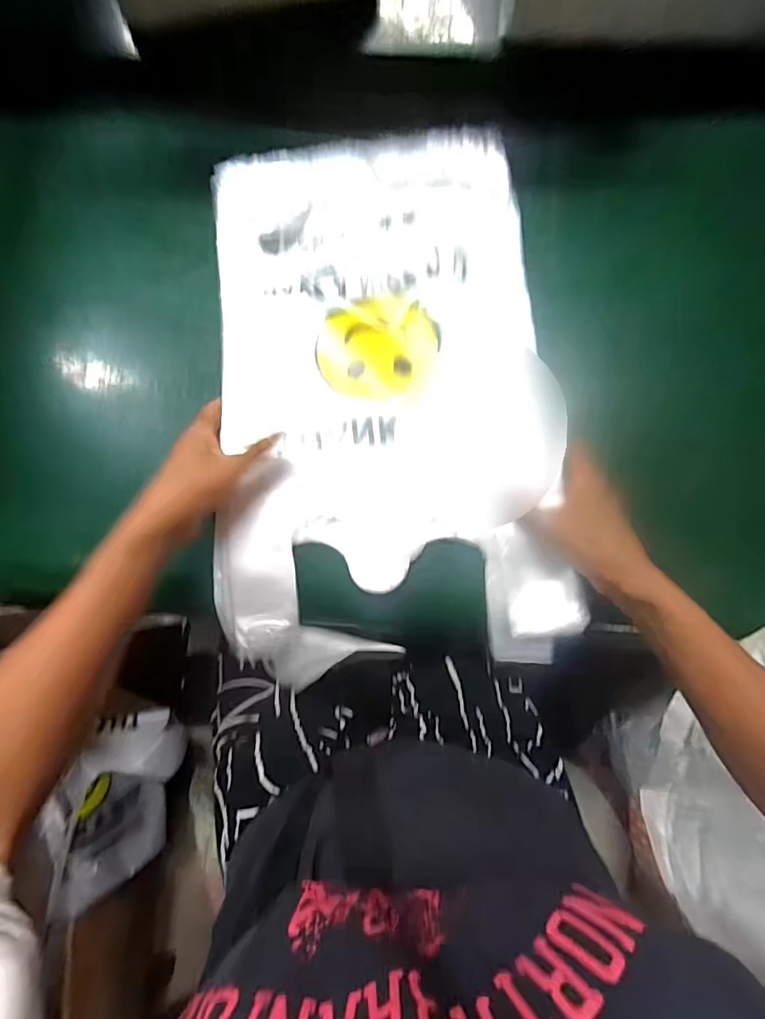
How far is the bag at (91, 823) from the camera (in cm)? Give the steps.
Endpoints: (184, 727), (43, 923)
Physical size ≈ 38.7 cm
Apparent size = sqrt((184 - 43)^2 + (923 - 727)^2) = 241 px
Focal length ≈ 470 px
Distance from the camera = focal length * physical size / apparent size = 470 * 38.7 / 241 = 75.5 cm
